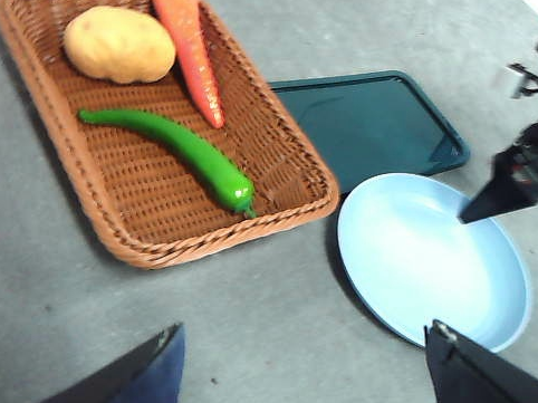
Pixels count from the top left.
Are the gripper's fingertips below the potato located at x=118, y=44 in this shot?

yes

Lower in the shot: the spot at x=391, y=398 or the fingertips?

the spot at x=391, y=398

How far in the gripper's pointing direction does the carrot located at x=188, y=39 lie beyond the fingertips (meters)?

0.391

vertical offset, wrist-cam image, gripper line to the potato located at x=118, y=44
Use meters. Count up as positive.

+0.073

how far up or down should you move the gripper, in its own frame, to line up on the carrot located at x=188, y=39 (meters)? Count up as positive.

+0.078

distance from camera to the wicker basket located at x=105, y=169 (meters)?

0.410

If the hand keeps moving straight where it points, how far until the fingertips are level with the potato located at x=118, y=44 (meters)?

0.346

